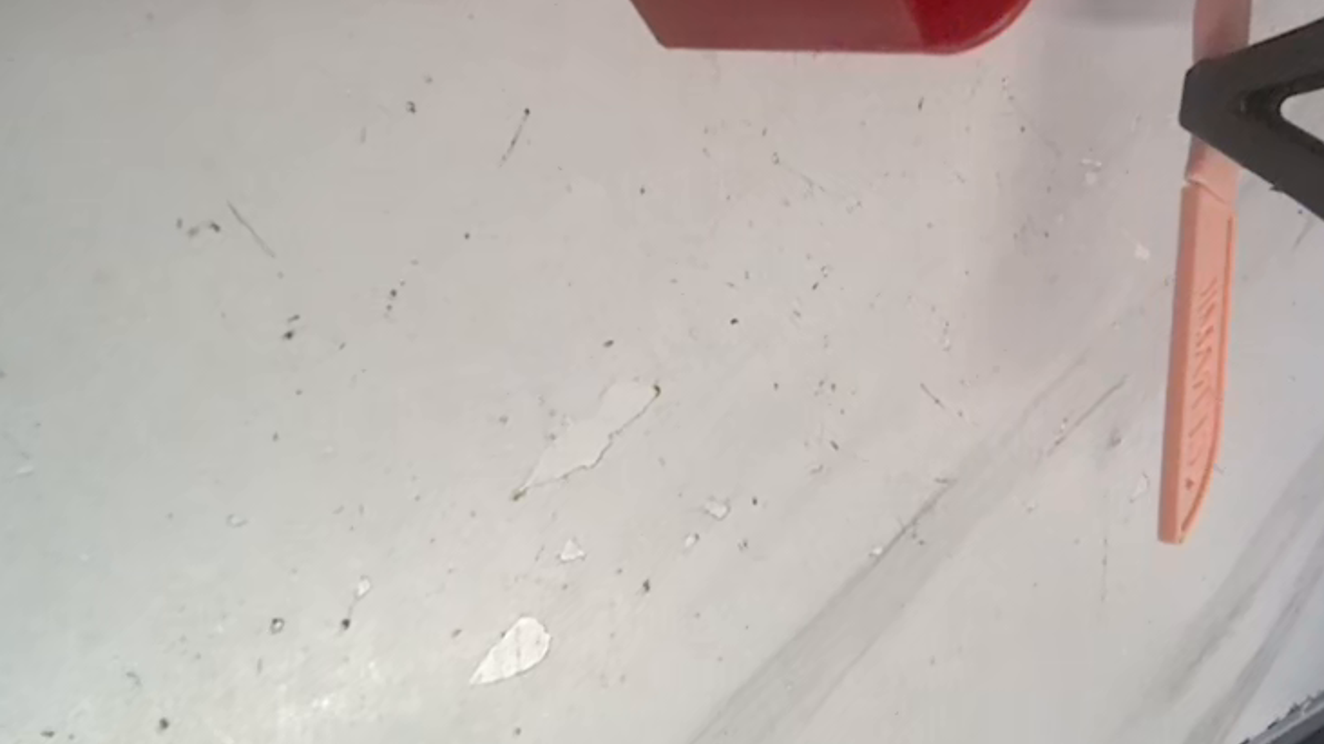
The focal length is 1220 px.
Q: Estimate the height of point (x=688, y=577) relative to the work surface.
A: 0.0 cm.
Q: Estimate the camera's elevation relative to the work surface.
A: 23.7 cm.
